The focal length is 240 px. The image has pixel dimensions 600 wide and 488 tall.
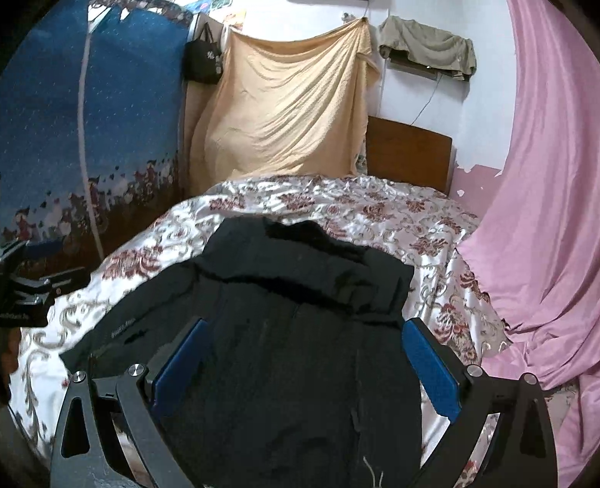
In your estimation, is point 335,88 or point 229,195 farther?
point 335,88

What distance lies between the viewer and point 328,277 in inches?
18.79

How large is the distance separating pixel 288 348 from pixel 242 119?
1494mm

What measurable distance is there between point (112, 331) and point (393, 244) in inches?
32.36

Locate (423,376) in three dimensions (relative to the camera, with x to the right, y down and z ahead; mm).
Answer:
(54, 57, 81)

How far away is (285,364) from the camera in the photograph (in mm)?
299

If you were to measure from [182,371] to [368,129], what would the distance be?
6.210 feet

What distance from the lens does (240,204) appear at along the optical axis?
34.29 inches

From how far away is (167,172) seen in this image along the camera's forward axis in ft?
3.954

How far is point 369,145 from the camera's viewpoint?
1.657 meters

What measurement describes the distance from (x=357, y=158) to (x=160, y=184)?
54.03 inches

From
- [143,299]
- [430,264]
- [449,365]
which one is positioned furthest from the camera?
[430,264]

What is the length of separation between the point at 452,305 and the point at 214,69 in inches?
70.84

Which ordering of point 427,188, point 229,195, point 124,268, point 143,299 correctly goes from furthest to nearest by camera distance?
1. point 427,188
2. point 229,195
3. point 124,268
4. point 143,299

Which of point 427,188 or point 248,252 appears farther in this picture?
point 427,188

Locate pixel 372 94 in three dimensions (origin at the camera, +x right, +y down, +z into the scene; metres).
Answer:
(0.573, -1.204, 1.555)

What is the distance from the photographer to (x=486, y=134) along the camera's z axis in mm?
1042

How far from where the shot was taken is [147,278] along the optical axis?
0.432 meters

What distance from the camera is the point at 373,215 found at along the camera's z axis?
3.145 ft

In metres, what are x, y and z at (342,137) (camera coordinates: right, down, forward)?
(0.308, -0.783, 1.593)

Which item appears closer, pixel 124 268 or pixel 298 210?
pixel 124 268

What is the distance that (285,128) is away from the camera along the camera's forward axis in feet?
4.636

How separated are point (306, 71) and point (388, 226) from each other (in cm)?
136.2
